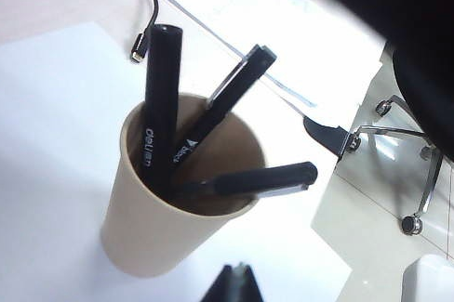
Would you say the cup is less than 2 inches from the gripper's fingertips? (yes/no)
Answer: No
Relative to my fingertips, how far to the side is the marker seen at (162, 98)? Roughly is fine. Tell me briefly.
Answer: 2 inches to the left, more or less.
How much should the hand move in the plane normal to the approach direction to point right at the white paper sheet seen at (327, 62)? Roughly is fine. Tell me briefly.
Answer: It's 2 inches to the right and 5 inches down.
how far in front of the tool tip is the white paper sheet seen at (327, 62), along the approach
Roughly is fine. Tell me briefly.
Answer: Around 16 inches to go.
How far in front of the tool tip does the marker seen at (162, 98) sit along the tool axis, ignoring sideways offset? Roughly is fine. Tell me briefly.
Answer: Roughly 4 inches ahead of the tips.
